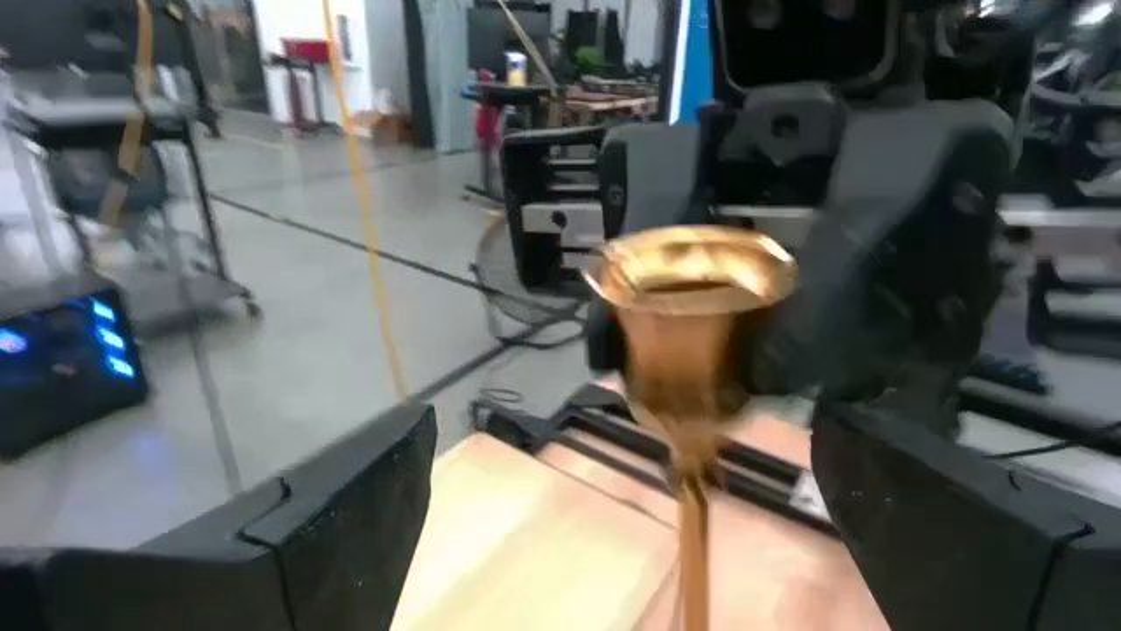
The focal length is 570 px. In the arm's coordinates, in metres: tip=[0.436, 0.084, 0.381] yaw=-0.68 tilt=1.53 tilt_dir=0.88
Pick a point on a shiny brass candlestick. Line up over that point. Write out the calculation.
Shiny brass candlestick: pixel (690, 281)
Going straight down, the gripper lands at: (617, 420)
Error right in the image ≈ 0.009 m
Error up in the image ≈ -0.003 m
Image right, in the arm's axes = (cos(yaw), sin(yaw)) = (cos(-0.68), sin(-0.68)) = (0.778, -0.629)
Image up, in the arm's axes = (-sin(yaw), cos(yaw)) = (0.629, 0.778)
Move = error right · image right + error up · image up = 0.009 · (0.778, -0.629) + (-0.003) · (0.629, 0.778) = (0.005, -0.008) m
Goal = tip + move = (0.436, 0.084) + (0.005, -0.008) = (0.441, 0.076) m
Distance to move = √(0.005² + (-0.008)²) = 0.009 m
Already lined up (within 0.02 m)? 0.009 < 0.02, so yes
